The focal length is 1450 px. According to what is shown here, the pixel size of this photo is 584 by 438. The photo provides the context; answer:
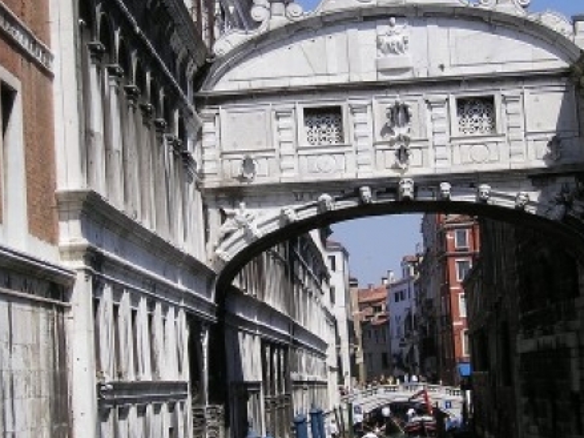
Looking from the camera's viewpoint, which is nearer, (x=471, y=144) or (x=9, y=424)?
(x=9, y=424)

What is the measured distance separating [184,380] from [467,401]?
44035mm

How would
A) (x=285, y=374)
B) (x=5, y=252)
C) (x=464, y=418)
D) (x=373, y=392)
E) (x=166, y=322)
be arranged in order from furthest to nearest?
1. (x=373, y=392)
2. (x=464, y=418)
3. (x=285, y=374)
4. (x=166, y=322)
5. (x=5, y=252)

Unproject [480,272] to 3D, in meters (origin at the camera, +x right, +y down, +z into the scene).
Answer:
(5.65, 1.59, 43.33)

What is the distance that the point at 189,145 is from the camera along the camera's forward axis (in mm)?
21366

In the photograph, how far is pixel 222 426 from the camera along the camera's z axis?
915 inches

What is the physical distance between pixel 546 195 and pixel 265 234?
4.30 m

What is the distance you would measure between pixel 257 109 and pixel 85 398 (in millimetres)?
9636

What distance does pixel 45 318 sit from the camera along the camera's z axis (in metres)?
12.3

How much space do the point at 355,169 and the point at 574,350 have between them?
5.48 m

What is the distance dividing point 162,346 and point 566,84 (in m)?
7.90

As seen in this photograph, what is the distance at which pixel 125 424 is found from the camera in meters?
15.2

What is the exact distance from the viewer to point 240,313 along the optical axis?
27.4 meters

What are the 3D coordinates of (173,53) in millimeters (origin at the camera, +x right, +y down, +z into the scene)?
(-1641, -2288, 20143)

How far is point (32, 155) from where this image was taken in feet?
40.6

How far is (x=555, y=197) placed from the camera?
2186 cm

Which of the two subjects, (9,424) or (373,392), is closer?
(9,424)

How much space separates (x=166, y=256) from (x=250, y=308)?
1133cm

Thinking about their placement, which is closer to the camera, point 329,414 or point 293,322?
point 293,322

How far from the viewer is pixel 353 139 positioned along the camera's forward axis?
2210 centimetres

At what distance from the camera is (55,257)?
12960mm

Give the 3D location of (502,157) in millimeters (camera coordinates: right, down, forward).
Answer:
(3192, -929, 21948)

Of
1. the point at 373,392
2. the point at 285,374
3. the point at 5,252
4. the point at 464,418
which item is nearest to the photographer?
the point at 5,252
